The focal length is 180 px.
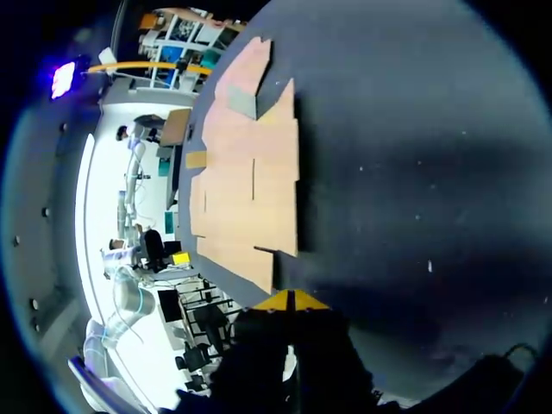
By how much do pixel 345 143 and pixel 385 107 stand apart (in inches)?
1.41

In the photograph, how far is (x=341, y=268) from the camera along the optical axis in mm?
107

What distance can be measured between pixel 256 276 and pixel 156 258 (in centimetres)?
35.7

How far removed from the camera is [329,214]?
0.113m

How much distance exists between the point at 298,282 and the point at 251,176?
118 millimetres

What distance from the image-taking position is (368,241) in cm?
9.3

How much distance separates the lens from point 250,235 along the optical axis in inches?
7.37

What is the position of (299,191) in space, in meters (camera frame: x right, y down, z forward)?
(0.008, -0.022, 0.132)

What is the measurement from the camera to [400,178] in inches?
3.05

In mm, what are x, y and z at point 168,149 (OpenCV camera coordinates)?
(-987, -592, 1157)

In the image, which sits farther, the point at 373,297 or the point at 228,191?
the point at 228,191

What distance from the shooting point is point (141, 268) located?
1.157ft

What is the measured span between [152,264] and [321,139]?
1.509 feet

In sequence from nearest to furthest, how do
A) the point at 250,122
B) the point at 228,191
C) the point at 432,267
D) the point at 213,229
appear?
the point at 432,267, the point at 250,122, the point at 228,191, the point at 213,229

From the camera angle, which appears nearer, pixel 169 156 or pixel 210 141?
pixel 210 141

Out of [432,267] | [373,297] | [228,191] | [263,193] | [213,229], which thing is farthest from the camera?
[213,229]

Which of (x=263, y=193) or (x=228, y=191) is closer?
(x=263, y=193)

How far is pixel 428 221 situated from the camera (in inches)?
2.67

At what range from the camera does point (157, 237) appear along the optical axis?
39.5 centimetres

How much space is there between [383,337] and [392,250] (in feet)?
0.179

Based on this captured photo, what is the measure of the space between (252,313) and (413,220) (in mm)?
89

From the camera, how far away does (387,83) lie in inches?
2.85

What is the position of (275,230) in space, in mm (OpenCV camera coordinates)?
(-11, 8, 152)
